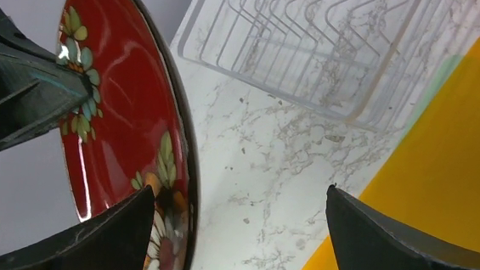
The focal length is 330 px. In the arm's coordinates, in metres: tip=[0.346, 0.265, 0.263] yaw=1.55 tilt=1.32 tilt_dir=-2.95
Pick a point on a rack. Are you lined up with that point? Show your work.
Rack: pixel (329, 27)
Where the gripper would land if it went straight down: (239, 195)
Offset right in the picture: about -0.045 m (as if seen from straight overhead; perspective puts the point's pixel right of the landing spot)
Offset up in the picture: about 0.281 m
Picture right, in the arm's axes = (cos(yaw), sin(yaw)) = (cos(1.55), sin(1.55)) = (0.021, 1.000)
Picture up, in the arm's axes = (-sin(yaw), cos(yaw)) = (-1.000, 0.021)
Move = offset right * picture right + offset up * picture up = -0.045 * (0.021, 1.000) + 0.281 * (-1.000, 0.021) = (-0.282, -0.039) m
Target = tip + move = (0.346, 0.265) + (-0.282, -0.039) = (0.064, 0.226) m
Length of the move = sqrt((-0.282)^2 + (-0.039)^2) = 0.285 m
Lined up (within 0.02 m)? 0.285 >= 0.02, so no
